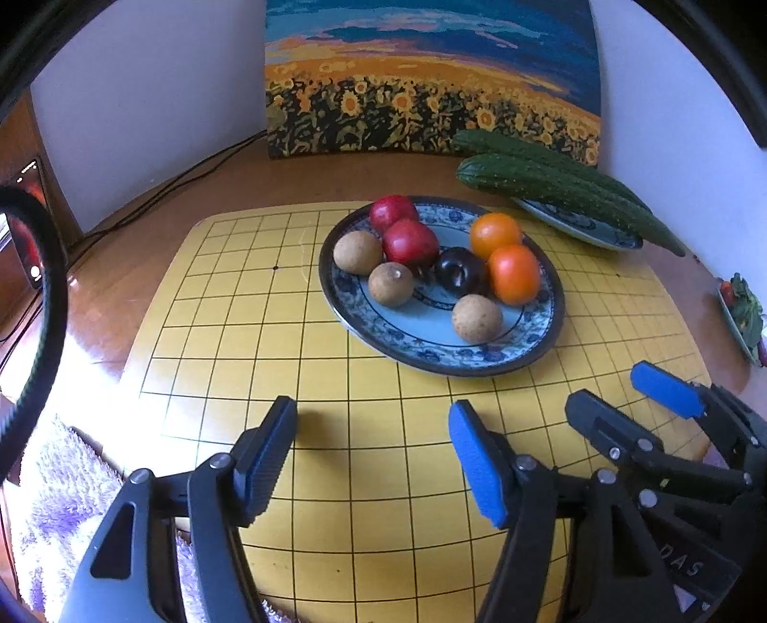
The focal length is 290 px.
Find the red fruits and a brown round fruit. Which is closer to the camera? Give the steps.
Red fruits: pixel (392, 211), depth ≈ 16.6 cm
Brown round fruit: pixel (477, 317), depth ≈ 12.8 cm
Depths: 12.8 < 16.6
Closer: brown round fruit
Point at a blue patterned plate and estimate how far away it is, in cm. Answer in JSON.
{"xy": [422, 351], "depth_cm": 13.5}
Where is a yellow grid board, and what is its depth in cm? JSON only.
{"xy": [335, 383], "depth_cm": 13.3}
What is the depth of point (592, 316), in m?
0.16
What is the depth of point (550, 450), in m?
0.11
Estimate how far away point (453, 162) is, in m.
0.30
